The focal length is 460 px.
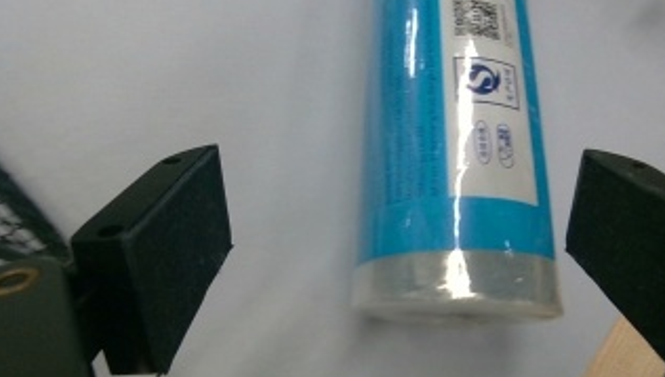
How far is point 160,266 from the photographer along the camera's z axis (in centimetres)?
7.8

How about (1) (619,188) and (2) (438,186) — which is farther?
(2) (438,186)

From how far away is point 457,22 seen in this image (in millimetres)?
134

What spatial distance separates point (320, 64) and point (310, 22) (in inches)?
0.92

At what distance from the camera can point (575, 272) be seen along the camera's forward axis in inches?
6.55

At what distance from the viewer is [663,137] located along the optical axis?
7.30 inches

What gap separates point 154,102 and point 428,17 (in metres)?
0.11

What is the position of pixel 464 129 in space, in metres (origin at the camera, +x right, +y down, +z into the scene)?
(0.036, -0.016, 0.124)

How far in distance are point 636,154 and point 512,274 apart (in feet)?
0.38

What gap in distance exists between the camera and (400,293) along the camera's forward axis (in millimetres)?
115

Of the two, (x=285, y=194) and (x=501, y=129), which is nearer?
(x=501, y=129)

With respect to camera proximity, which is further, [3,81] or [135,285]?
[3,81]

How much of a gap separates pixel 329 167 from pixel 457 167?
6.7cm

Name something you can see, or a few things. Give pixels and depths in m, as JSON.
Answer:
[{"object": "blue tube", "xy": [455, 123], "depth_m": 0.125}]

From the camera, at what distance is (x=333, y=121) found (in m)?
0.18

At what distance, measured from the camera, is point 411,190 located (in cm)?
12.3

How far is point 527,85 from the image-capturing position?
0.13m

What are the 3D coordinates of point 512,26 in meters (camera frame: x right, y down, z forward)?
(0.056, -0.050, 0.136)
